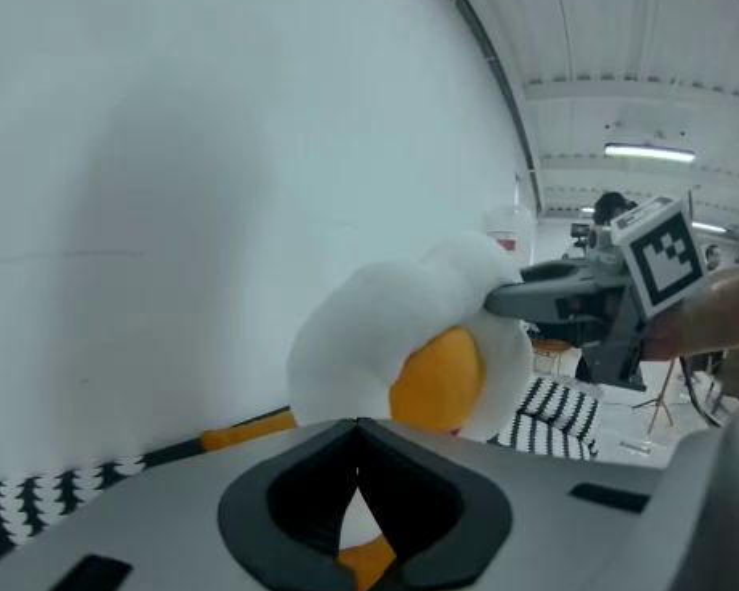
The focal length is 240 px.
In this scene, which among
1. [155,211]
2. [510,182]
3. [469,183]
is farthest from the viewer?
[510,182]

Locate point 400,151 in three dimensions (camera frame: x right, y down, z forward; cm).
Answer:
(9.5, -42.2, 65.4)

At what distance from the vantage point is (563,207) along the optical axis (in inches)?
191.78

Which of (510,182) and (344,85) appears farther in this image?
(510,182)

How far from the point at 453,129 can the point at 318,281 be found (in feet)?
3.204

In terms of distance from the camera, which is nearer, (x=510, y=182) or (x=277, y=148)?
(x=277, y=148)

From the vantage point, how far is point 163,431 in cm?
26.5

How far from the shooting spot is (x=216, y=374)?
13.22 inches

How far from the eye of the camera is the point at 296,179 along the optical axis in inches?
16.31

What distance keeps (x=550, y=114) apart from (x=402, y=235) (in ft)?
10.441

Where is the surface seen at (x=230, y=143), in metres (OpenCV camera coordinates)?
(-0.214, -0.241, 0.312)

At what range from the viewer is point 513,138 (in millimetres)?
2199

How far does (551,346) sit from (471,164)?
126.8cm

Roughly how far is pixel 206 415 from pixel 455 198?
111.1cm

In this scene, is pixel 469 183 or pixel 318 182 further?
pixel 469 183

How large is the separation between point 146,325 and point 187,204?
178mm

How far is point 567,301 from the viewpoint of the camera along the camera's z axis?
0.165 meters

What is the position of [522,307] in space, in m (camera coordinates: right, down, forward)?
(0.132, 0.010, 0.190)

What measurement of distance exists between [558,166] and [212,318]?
4.849m

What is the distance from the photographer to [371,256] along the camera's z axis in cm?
60.2

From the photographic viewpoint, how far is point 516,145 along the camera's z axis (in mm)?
2398

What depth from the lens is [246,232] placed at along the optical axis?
14.08 inches

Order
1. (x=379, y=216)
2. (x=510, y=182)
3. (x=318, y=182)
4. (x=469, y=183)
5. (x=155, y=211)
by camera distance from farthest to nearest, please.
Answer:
(x=510, y=182) → (x=469, y=183) → (x=379, y=216) → (x=318, y=182) → (x=155, y=211)
